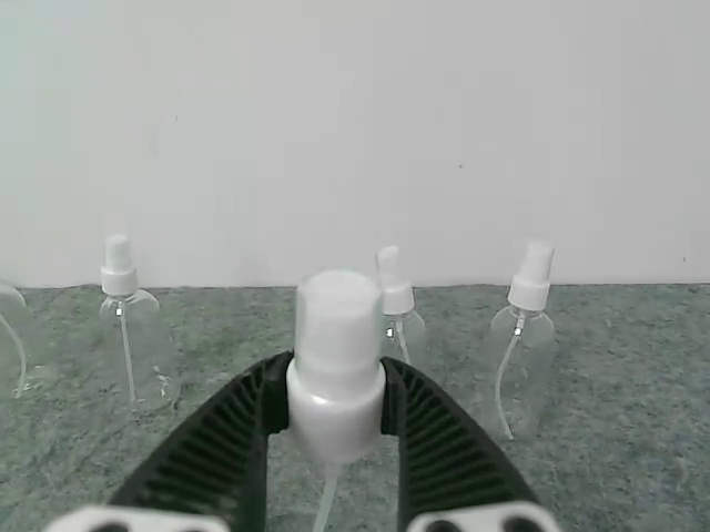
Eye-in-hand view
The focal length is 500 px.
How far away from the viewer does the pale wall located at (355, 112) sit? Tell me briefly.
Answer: Depth: 41.4 cm.
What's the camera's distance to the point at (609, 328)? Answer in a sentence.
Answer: The depth is 39.5 cm.
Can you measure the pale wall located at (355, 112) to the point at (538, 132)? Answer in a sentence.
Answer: My estimate is 15.0 cm.
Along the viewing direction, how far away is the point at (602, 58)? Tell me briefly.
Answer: Somewhere near 37.7 cm.
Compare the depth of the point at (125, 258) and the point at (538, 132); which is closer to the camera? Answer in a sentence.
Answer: The point at (125, 258) is the nearer one.
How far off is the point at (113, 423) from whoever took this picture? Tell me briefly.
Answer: Depth: 35.9 cm.
